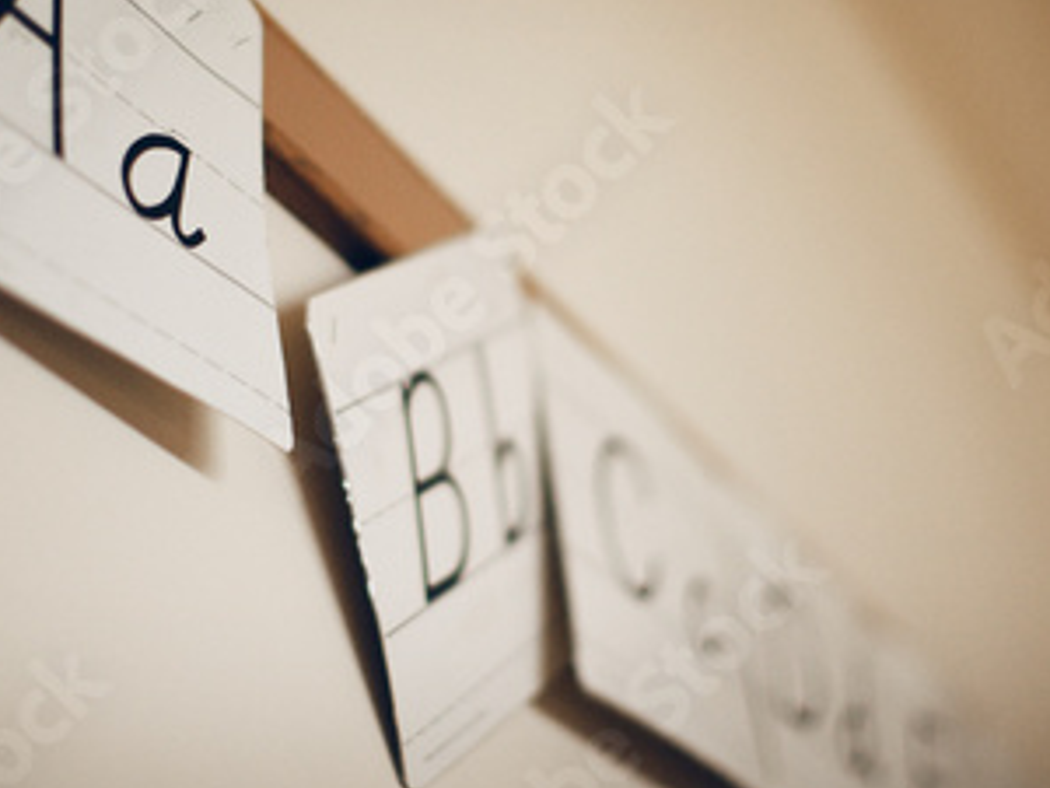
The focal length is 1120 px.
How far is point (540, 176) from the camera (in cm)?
60.3
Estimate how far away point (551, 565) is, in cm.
53.4
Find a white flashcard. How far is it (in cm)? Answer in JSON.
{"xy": [442, 488], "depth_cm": 47.5}
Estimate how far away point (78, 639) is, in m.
0.362
